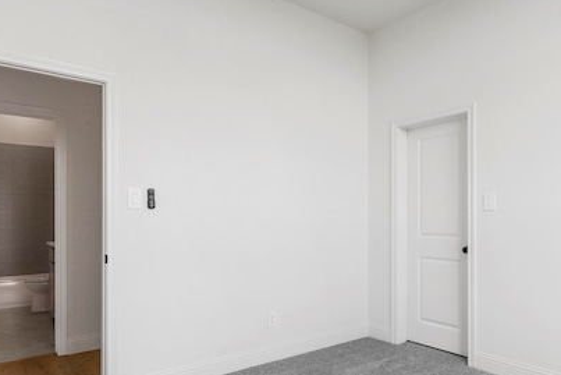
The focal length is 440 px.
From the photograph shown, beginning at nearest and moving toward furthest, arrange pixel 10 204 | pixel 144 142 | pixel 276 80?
pixel 144 142 < pixel 276 80 < pixel 10 204

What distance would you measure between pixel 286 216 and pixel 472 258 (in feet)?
4.79

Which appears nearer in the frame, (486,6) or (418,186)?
(486,6)

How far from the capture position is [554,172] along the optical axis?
2681mm

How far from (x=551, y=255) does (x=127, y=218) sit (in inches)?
106

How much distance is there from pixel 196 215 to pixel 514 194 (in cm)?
218

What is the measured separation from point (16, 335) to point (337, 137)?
3.60 meters

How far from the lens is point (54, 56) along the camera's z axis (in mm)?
2597

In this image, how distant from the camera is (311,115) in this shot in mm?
3707

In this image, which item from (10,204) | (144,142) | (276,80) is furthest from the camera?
(10,204)

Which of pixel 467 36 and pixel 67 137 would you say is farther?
pixel 67 137

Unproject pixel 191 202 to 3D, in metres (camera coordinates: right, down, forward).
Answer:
(-0.59, 0.11, 3.01)

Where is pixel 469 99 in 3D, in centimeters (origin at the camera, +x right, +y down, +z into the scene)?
(142, -65, 321)

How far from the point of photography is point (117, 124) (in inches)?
108

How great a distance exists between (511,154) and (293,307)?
2.00 metres

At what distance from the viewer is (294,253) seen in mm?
3528

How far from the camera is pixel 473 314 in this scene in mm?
3071

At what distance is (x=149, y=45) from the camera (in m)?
2.91

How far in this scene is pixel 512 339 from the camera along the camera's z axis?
2835 mm

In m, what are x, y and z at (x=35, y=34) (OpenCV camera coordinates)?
(-1.32, -0.82, 2.55)

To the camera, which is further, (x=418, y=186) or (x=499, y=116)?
(x=418, y=186)

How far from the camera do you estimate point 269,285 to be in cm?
337

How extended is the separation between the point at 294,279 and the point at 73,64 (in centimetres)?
213
